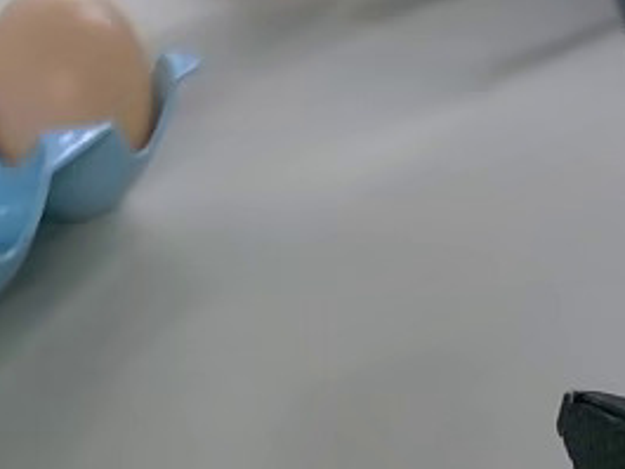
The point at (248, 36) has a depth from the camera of 30.4cm.
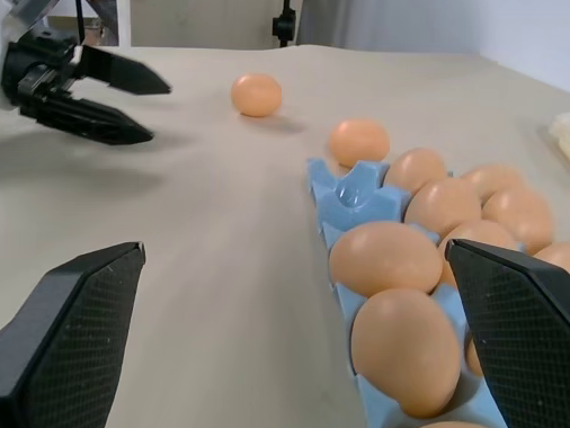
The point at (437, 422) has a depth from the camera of 14.2cm.
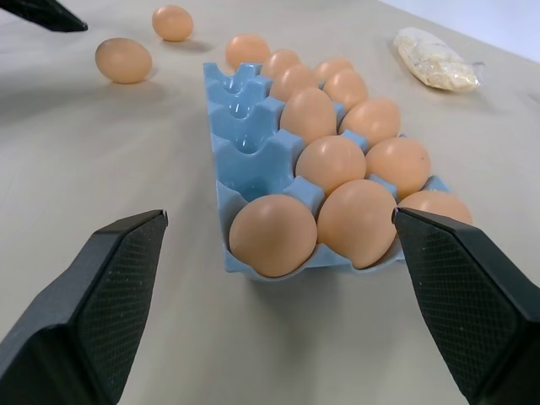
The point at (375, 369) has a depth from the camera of 13.9cm.
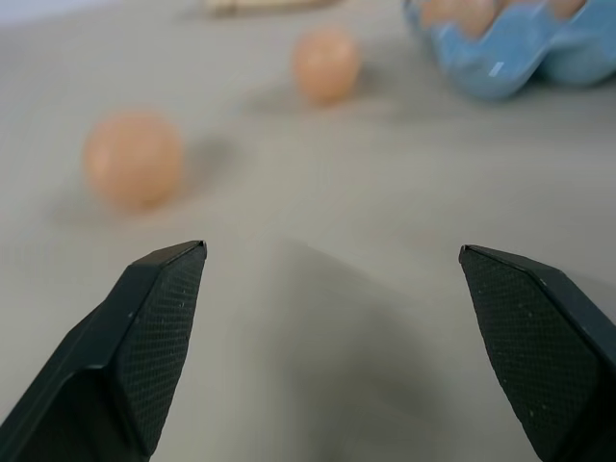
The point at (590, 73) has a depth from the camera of 18.7cm.
